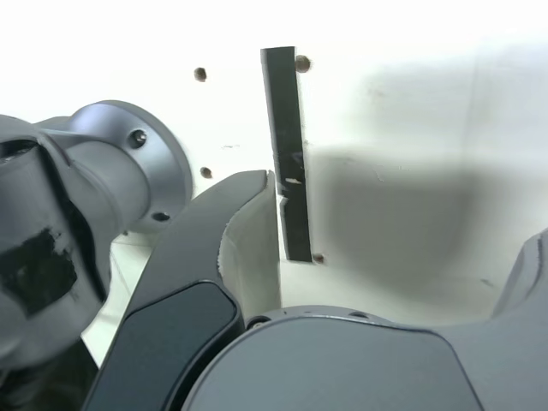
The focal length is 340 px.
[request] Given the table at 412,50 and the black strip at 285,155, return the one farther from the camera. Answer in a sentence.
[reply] Between the black strip at 285,155 and the table at 412,50, the one that lies farther from the camera is the black strip.
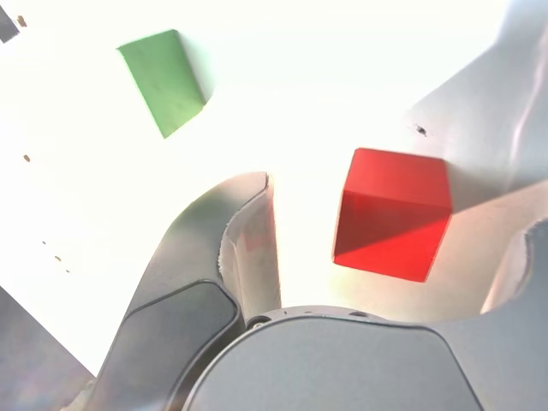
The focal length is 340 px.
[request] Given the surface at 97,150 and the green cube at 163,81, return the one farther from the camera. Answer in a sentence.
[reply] Between the green cube at 163,81 and the surface at 97,150, the one that lies farther from the camera is the surface at 97,150.
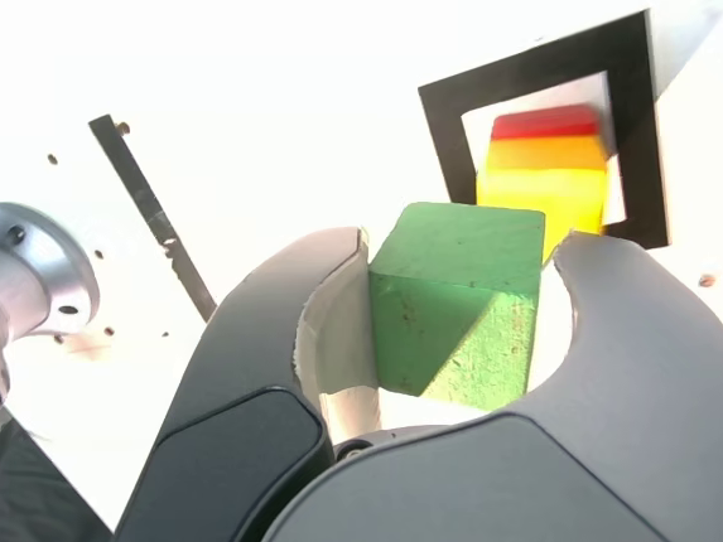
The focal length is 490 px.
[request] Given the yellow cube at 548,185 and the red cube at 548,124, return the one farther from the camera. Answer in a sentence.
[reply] Between the red cube at 548,124 and the yellow cube at 548,185, the one that lies farther from the camera is the red cube.
